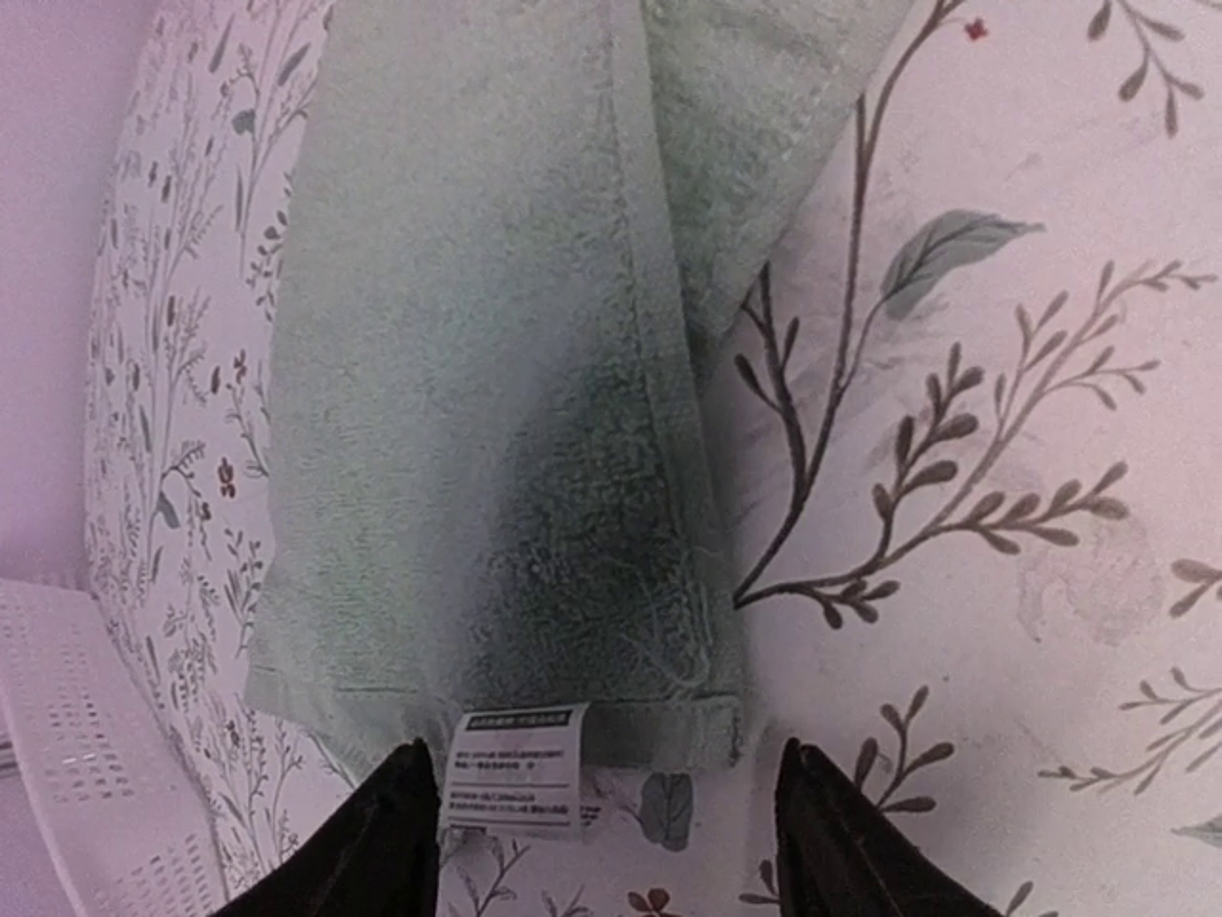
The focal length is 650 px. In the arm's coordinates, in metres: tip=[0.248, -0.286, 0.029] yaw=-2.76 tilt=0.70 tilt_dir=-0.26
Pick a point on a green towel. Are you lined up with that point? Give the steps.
Green towel: at (499, 533)
Spot straight below the gripper: (676, 723)
Offset right in the picture ≈ -0.038 m
Offset up in the picture ≈ 0.032 m
Picture right, in the arm's axes = (cos(yaw), sin(yaw)) = (cos(-2.76), sin(-2.76)) = (-0.928, -0.372)
Picture up, in the arm's axes = (-sin(yaw), cos(yaw)) = (0.372, -0.928)
Move = offset right · picture right + offset up · picture up = -0.038 · (-0.928, -0.372) + 0.032 · (0.372, -0.928) = (0.047, -0.016) m
New position = tip + move = (0.248, -0.286) + (0.047, -0.016) = (0.295, -0.302) m
Length of the move = √(0.047² + (-0.016)²) = 0.050 m
Lined up (within 0.02 m)? 0.050 ≥ 0.02, so no
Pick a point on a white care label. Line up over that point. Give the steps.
White care label: at (516, 759)
Spot straight below the gripper: (676, 723)
Offset right in the picture ≈ -0.025 m
Offset up in the picture ≈ -0.009 m
Picture right, in the arm's axes = (cos(yaw), sin(yaw)) = (cos(-2.76), sin(-2.76)) = (-0.928, -0.372)
Picture up, in the arm's axes = (-sin(yaw), cos(yaw)) = (0.372, -0.928)
Move = offset right · picture right + offset up · picture up = -0.025 · (-0.928, -0.372) + (-0.009) · (0.372, -0.928) = (0.020, 0.018) m
New position = tip + move = (0.248, -0.286) + (0.020, 0.018) = (0.268, -0.268) m
Length of the move = √(0.020² + 0.018²) = 0.027 m
Lined up already (within 0.02 m)? 0.027 ≥ 0.02, so no
